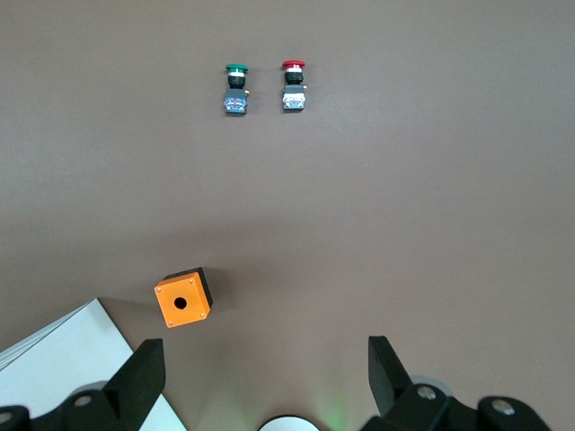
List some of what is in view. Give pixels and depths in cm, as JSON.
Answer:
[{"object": "orange box", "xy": [184, 299], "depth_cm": 60.9}, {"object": "red-capped button", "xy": [294, 83], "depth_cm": 58.7}]

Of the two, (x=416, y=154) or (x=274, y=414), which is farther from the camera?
(x=274, y=414)

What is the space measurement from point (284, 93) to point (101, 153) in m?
0.34

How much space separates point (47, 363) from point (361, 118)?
0.62 meters

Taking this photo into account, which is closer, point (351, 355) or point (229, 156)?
point (229, 156)

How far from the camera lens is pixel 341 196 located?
63.9cm

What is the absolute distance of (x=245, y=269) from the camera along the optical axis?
0.66m

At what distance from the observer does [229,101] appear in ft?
1.90

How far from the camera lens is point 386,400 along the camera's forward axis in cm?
12.5

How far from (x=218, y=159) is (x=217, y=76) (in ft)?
0.47

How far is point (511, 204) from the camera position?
0.65 metres

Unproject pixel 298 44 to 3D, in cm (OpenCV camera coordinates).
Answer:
(1.6, -29.7, 59.4)

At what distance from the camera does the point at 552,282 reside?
67.2cm

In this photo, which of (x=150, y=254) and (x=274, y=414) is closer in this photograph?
(x=150, y=254)

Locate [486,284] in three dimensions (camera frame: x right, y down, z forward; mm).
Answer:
(383, 131, 671)

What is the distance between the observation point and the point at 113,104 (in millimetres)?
607

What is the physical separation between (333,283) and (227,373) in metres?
0.28

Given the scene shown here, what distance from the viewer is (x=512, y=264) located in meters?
0.67
